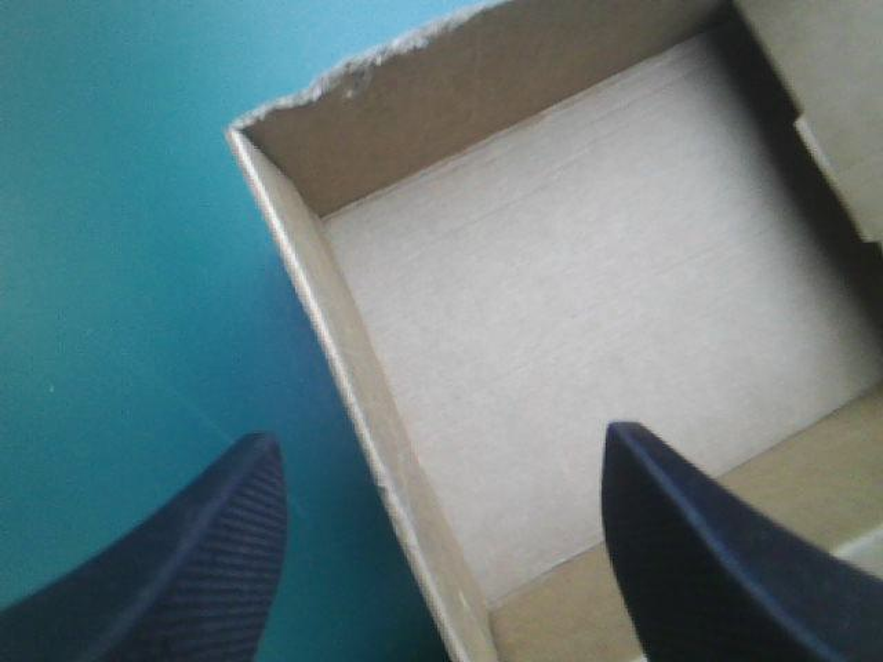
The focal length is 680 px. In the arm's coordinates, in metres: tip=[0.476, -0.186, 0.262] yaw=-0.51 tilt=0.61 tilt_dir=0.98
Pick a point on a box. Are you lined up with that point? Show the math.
Box: at (556, 219)
Where the gripper would land if it went straight down: (422, 472)
Error right in the image ≈ 0.064 m
Error up in the image ≈ 0.109 m
Image right, in the arm's axes = (cos(yaw), sin(yaw)) = (cos(-0.51), sin(-0.51)) = (0.873, -0.488)
Image up, in the arm's axes = (-sin(yaw), cos(yaw)) = (0.488, 0.873)
Move = error right · image right + error up · image up = 0.064 · (0.873, -0.488) + 0.109 · (0.488, 0.873) = (0.109, 0.064) m
New position = tip + move = (0.476, -0.186) + (0.109, 0.064) = (0.585, -0.122) m
Length of the move = √(0.109² + 0.064²) = 0.126 m
Lined up (within 0.02 m)? 0.126 ≥ 0.02, so no
